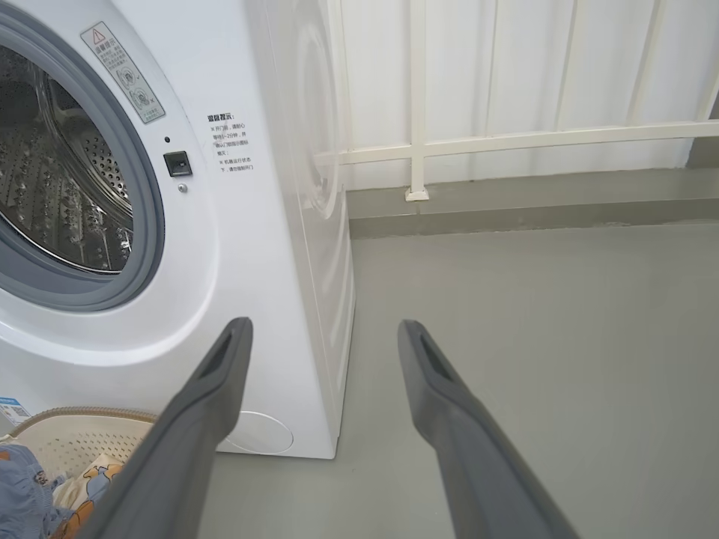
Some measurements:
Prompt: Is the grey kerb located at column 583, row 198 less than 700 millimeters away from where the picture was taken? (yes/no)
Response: no

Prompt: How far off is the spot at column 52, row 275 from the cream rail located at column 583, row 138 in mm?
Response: Going straight from the cream rail located at column 583, row 138 to the spot at column 52, row 275 covers 1215 millimeters.

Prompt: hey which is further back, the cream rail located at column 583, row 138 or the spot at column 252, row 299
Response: Measured from the camera, the farther of the cream rail located at column 583, row 138 and the spot at column 252, row 299 is the cream rail located at column 583, row 138.

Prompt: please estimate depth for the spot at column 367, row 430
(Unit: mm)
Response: The depth at the spot at column 367, row 430 is 575 millimeters.

